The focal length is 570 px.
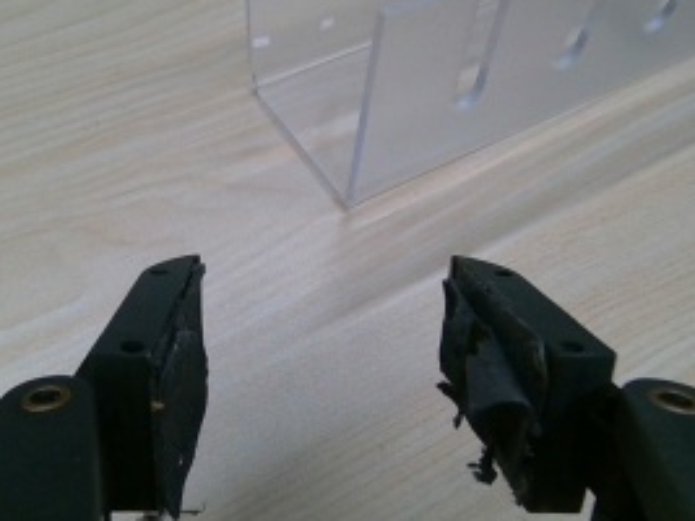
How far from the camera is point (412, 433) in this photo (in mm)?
148

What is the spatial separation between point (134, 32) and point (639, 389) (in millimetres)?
225

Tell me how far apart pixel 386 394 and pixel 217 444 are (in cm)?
4.6

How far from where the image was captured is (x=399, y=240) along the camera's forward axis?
7.13 inches

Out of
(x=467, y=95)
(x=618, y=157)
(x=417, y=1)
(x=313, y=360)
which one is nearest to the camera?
(x=417, y=1)

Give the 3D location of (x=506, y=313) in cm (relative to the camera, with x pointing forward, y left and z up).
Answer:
(8.7, -2.3, -0.8)

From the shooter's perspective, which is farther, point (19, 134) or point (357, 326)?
point (19, 134)

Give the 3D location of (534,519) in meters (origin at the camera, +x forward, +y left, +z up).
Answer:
(0.140, -0.045, -0.062)

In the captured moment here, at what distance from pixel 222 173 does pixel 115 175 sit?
0.036m

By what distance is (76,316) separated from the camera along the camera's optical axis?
15.5 cm

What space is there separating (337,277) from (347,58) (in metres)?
0.098

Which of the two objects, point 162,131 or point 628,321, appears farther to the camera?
point 162,131

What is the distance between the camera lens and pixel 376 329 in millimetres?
163

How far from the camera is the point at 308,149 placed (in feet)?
0.648

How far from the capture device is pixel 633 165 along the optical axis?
0.687ft

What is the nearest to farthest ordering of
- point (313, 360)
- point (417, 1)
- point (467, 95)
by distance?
1. point (417, 1)
2. point (313, 360)
3. point (467, 95)

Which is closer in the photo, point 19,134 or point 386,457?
point 386,457

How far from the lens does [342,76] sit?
0.219 meters

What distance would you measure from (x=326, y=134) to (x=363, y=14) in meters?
0.048

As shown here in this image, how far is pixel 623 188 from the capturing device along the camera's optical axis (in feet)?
0.665

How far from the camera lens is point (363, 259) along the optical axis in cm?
17.6

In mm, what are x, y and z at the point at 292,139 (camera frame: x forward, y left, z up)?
(200, 20, 43)

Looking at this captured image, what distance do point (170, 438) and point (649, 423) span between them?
59mm
